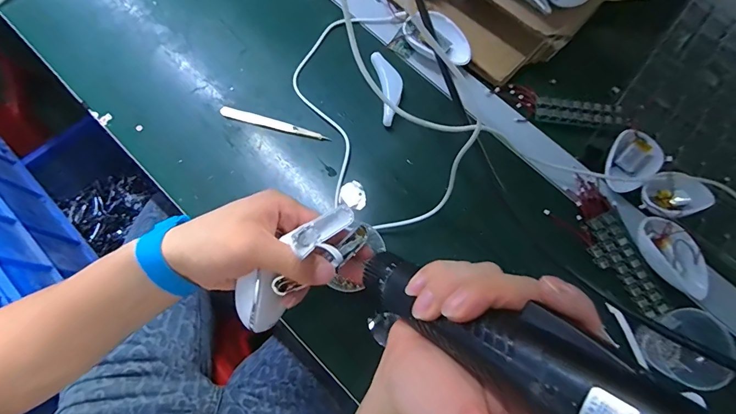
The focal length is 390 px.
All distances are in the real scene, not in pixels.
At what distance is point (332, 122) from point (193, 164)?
160 millimetres

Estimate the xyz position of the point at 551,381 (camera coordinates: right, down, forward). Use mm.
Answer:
(74, 71, 160)

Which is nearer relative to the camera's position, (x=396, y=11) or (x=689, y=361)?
(x=689, y=361)

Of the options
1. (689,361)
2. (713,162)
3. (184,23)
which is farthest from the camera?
(184,23)

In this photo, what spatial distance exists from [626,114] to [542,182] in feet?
0.47

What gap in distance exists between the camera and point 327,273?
28.5cm

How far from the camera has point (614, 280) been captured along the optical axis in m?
0.39

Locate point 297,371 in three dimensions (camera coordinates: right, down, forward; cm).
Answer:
(-9.8, 22.8, 54.7)

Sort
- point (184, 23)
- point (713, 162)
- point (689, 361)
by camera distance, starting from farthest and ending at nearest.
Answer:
point (184, 23) → point (713, 162) → point (689, 361)

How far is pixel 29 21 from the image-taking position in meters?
0.49

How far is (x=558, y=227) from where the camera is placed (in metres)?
0.42

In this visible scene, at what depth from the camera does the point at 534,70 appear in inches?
18.69

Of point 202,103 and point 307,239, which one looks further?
point 202,103

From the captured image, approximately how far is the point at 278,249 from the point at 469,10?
0.39 metres

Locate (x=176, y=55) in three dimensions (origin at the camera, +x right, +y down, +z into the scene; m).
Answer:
(-0.228, -0.180, 0.469)

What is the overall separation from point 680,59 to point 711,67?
37 millimetres

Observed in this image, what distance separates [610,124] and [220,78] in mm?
451

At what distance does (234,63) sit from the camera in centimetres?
46.6

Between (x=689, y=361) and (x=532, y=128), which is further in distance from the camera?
(x=532, y=128)

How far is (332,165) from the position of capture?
42.8 cm

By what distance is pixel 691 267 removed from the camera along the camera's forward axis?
1.246ft

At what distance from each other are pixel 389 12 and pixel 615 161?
1.029ft

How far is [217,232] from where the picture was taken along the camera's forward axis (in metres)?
0.28
